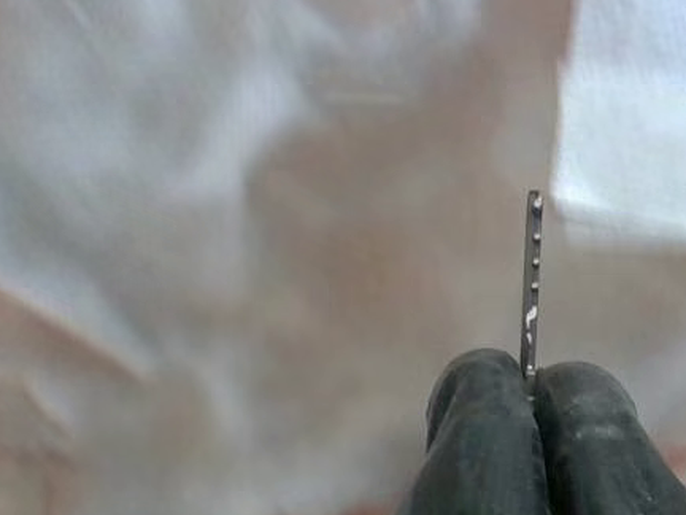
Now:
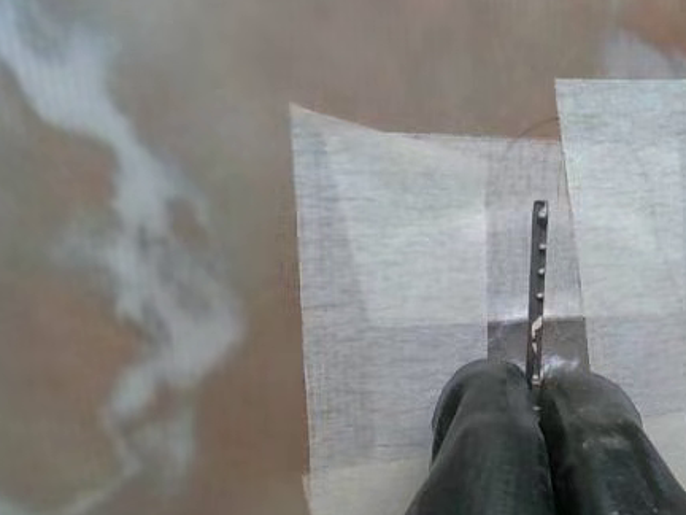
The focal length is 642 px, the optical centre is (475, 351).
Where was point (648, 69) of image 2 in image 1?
out of view
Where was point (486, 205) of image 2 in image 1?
out of view
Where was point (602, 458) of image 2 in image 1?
on the gripper
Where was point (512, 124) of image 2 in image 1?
out of view
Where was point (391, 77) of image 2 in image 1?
out of view
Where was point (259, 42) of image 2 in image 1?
out of view
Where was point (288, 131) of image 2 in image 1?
out of view
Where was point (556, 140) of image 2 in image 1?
out of view
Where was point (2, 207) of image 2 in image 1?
out of view
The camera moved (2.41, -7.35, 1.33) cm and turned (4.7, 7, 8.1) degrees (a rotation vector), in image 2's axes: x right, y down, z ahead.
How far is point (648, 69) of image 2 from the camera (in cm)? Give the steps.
Match in image 1: out of view, so can't triangulate
Depth by eye: about 12.8 cm
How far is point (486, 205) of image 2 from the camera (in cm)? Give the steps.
Match in image 1: out of view, so can't triangulate
Depth by eye: about 12.1 cm
